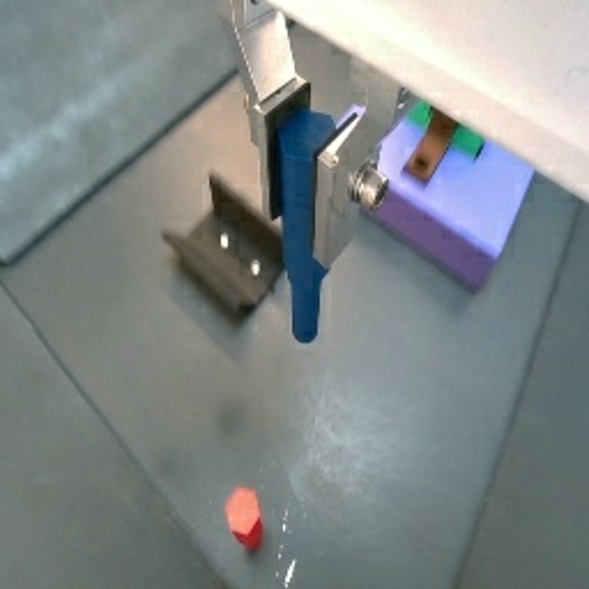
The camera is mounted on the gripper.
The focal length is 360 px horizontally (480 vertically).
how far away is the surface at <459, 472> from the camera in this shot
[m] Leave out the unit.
0.344
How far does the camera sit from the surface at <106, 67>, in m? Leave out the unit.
0.502
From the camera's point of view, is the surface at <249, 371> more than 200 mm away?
yes
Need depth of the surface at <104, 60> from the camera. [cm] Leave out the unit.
50.0
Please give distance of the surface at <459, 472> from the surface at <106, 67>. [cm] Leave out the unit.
58.1
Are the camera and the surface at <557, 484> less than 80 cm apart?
yes
